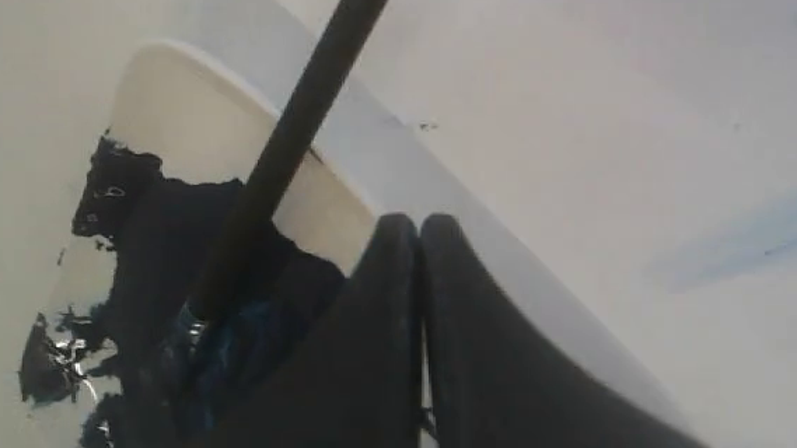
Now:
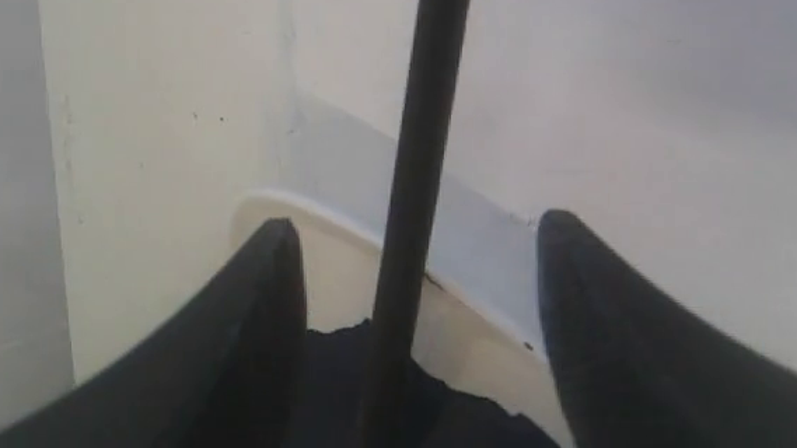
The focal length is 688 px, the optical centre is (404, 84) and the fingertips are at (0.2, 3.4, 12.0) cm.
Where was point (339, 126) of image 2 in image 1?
[258, 3]
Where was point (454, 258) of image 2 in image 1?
[337, 140]
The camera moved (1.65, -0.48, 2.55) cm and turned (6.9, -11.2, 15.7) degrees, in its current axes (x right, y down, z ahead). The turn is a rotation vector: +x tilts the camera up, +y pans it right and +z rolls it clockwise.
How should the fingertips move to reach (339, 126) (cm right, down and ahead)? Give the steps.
Match in image 1: (258, 3)
Lens distortion: small
With the camera's turn undone = (258, 3) rotated by (-6.9, 11.2, -15.7) degrees = (389, 110)
Shift in x = 389 - 339 = 50 px
Pixels from centre = 389 - 404 = -15 px
Depth = (focal length × move right - pixels from centre × move ahead) / shift = (688 × 1.65 - (-15) × 2.55) / 50 = (1135.2 - (-38.25)) / 50 = 1173.45 / 50 = 23.5 cm
Right of the camera = (x - centre x) × depth / focal length = (339 - 404) × 23.5 / 688 = -2.2 cm
Down from the camera = (y - centre y) × depth / focal length = (126 - 84) × 23.5 / 688 = 1.4 cm
From the fingertips = (right, down, depth) - fingertips = (-2.2, 1.4, 23.5) - (0.2, 3.4, 12.0) = (-2.4, -2.0, 11.5) cm
Is that point where the fingertips would close? no
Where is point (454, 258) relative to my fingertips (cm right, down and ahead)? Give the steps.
Match in image 1: (337, 140)
Lens distortion: small
With the camera's turn undone = (337, 140) rotated by (-6.9, 11.2, -15.7) degrees = (500, 222)
Shift in x = 500 - 454 = 46 px
Pixels from centre = 500 - 404 = 96 px
Depth = (focal length × move right - pixels from centre × move ahead) / shift = (688 × 1.65 - 96 × 2.55) / 46 = (1135.2 - 244.8) / 46 = 890.4 / 46 = 19.4 cm
Right of the camera = (x - centre x) × depth / focal length = (454 - 404) × 19.4 / 688 = 1.4 cm
Down from the camera = (y - centre y) × depth / focal length = (258 - 84) × 19.4 / 688 = 4.9 cm
From the fingertips = (right, down, depth) - fingertips = (1.4, 4.9, 19.4) - (0.2, 3.4, 12.0) = (1.2, 1.5, 7.4) cm
Is that point where the fingertips would close? no
